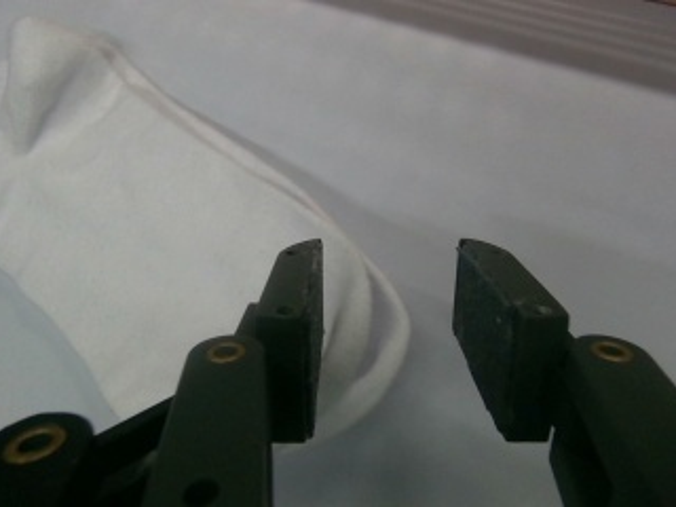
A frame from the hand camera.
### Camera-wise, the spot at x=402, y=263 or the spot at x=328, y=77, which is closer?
Between the spot at x=402, y=263 and the spot at x=328, y=77, the one closer to the camera is the spot at x=402, y=263.

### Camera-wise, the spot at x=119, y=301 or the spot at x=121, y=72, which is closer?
Between the spot at x=119, y=301 and the spot at x=121, y=72, the one closer to the camera is the spot at x=119, y=301.

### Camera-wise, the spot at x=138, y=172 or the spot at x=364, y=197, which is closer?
Between the spot at x=138, y=172 and the spot at x=364, y=197, the one closer to the camera is the spot at x=364, y=197.

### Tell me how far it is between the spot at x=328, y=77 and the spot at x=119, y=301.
The real-world distance between the spot at x=328, y=77 and the spot at x=119, y=301 is approximately 106 mm.

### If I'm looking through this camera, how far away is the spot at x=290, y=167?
The range from the camera to the spot at x=290, y=167 is 158 mm.

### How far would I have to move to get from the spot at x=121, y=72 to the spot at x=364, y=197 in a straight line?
The spot at x=121, y=72 and the spot at x=364, y=197 are 118 mm apart.

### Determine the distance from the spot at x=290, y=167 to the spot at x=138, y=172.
The vector from the spot at x=290, y=167 to the spot at x=138, y=172 has a length of 59 mm.

